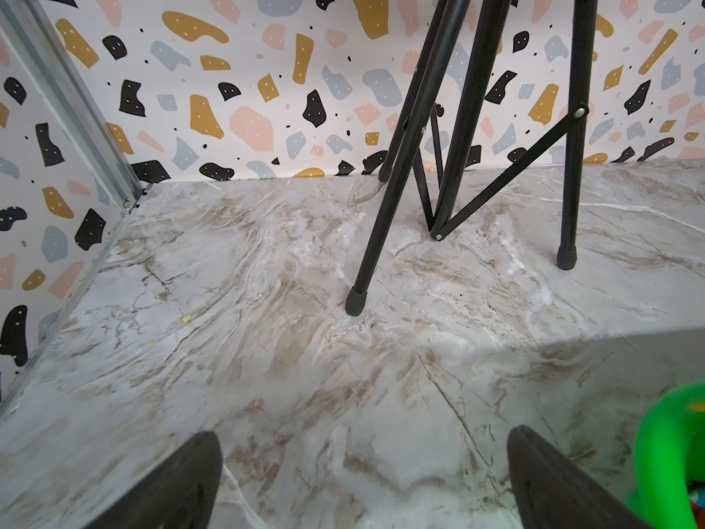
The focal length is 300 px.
[request] How far would I have to move to get from the basket at [658, 421] to the tripod at [370, 256] in a straight line? Answer in a sentence.
[reply] The direct distance between the basket at [658, 421] and the tripod at [370, 256] works out to 18.8 cm.
[request] Give me the range from the camera to the point at [479, 294]. Answer in a sentence.
[reply] The point at [479, 294] appears at a camera distance of 29.6 cm.
[request] Tell me which of the point at [178, 270] and the tripod at [370, 256] sits nearer to the lens. Answer in a sentence.
[reply] Between the point at [178, 270] and the tripod at [370, 256], the lens is nearest to the tripod at [370, 256].
[request] More than 50 cm between the camera and the point at [344, 384]?
[reply] no
[request] Tell me the depth offset from the basket at [658, 421] to the point at [128, 156]. Answer in a sentence.
[reply] How much farther the point at [128, 156] is than the basket at [658, 421] from the camera: 29.6 cm.
